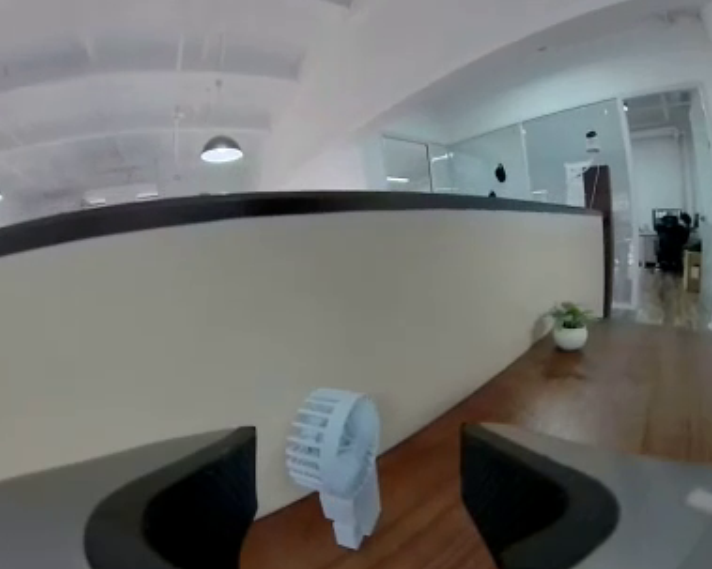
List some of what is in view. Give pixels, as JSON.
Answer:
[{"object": "fan", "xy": [333, 462]}]

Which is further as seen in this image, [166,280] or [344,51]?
[344,51]

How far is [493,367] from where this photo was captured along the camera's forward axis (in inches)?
15.52

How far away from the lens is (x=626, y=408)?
0.246m

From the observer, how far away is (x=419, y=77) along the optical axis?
213.9cm

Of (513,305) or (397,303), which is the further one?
(513,305)

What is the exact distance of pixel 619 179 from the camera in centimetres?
237.0

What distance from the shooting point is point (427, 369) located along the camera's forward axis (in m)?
0.309

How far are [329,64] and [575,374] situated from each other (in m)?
4.128

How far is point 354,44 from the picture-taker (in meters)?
2.702

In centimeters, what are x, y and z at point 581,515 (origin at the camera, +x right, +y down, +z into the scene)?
(4.0, 4.1, 3.3)

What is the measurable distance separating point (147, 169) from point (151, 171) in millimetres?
75

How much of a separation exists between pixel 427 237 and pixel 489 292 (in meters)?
0.149

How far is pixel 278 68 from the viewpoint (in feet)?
10.905

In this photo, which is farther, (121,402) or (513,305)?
(513,305)

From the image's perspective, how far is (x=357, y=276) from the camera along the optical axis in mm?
253

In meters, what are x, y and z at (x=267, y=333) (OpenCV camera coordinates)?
(-0.067, 0.037, 0.208)

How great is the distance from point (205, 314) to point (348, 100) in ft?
11.715
